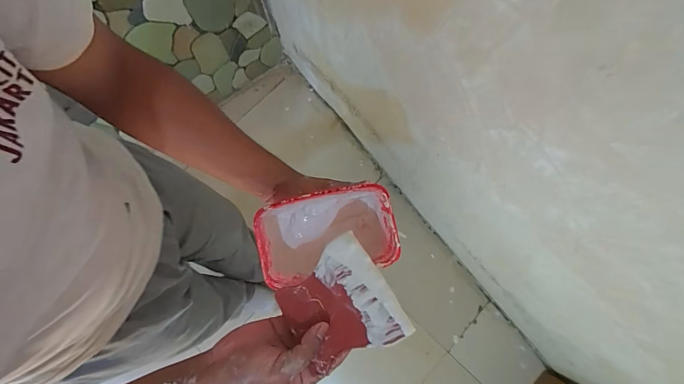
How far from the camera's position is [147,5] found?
0.98m

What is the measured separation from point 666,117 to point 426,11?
35.9cm

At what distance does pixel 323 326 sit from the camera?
352 millimetres

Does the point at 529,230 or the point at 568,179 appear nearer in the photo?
the point at 568,179

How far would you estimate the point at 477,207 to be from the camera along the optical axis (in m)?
0.91

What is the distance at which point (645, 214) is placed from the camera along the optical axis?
45.4 centimetres

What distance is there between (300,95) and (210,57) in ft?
1.32

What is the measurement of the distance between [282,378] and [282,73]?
1.43 meters

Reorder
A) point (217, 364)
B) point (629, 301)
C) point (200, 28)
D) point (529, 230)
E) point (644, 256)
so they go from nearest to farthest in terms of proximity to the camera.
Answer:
1. point (217, 364)
2. point (644, 256)
3. point (629, 301)
4. point (529, 230)
5. point (200, 28)

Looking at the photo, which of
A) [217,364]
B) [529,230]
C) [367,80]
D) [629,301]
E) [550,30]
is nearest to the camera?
[217,364]

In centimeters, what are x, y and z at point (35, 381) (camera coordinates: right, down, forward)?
(-38.4, 23.8, 45.2)

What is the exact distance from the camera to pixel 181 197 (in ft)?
2.10

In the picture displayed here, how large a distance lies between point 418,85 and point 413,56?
0.234 feet

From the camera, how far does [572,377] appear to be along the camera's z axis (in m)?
1.05

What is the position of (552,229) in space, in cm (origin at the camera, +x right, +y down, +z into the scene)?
(40.6, 7.3, 66.8)

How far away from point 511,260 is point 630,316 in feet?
1.07

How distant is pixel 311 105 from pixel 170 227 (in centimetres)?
105.2

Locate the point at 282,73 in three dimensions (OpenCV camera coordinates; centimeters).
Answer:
(-26.1, -51.7, 155.7)

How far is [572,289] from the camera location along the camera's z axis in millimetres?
743

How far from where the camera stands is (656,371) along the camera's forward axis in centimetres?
67.0

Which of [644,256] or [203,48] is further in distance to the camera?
[203,48]

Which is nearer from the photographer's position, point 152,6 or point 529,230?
point 529,230

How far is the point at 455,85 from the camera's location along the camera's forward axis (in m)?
0.63
